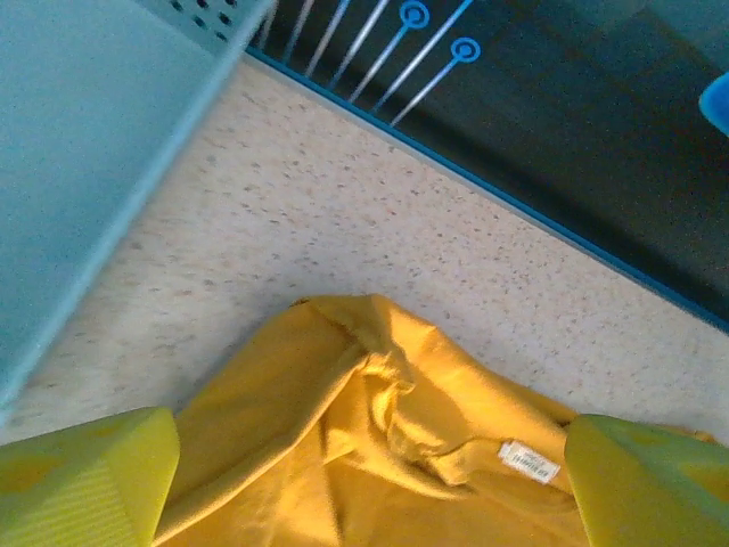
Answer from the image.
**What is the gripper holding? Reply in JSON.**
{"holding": null, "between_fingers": "yellow cloth"}

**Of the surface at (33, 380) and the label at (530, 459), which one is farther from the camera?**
label at (530, 459)

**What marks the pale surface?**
It is covered in small brownish speckles.

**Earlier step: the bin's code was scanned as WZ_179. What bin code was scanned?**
WZ_179

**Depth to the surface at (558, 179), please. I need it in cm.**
35.0

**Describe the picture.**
A crumpled yellow cloth with a small white tag lies on a speckled pale surface between two yellow-green gripper fingers, with a light blue bin and a dark blue-edged container nearby.

